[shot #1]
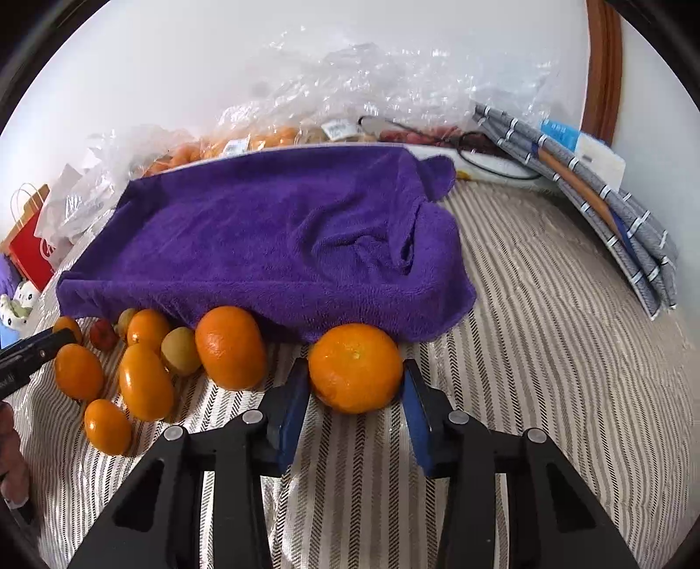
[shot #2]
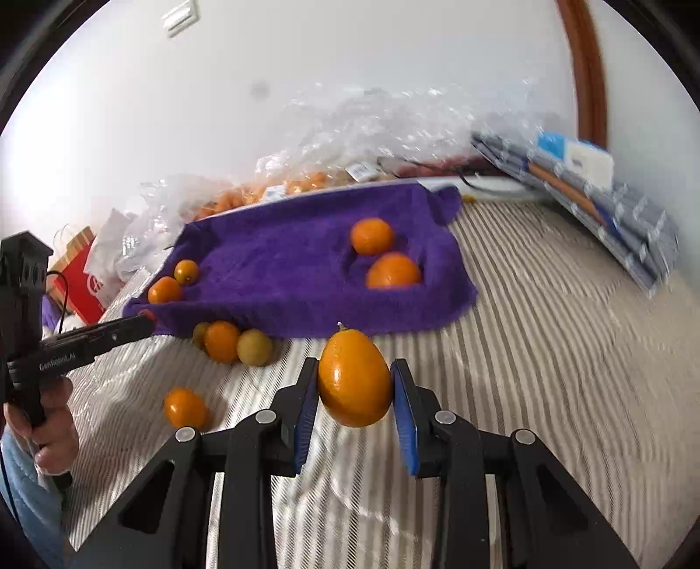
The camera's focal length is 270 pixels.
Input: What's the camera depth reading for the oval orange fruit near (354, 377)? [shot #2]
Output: 9.9 cm.
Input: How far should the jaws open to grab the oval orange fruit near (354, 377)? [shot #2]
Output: 3.0 cm.
